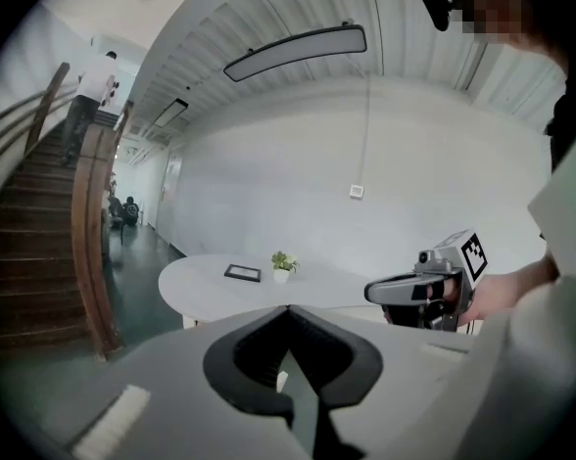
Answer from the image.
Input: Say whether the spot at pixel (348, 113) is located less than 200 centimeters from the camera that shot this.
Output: yes
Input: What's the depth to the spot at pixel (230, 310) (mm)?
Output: 388 millimeters
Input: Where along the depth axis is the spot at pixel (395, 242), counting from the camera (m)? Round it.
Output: 0.93 meters
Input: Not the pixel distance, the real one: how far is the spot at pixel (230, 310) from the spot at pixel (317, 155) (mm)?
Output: 1300 millimeters
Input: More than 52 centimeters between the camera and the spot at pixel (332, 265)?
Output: yes
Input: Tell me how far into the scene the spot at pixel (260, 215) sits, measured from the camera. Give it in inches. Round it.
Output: 59 inches
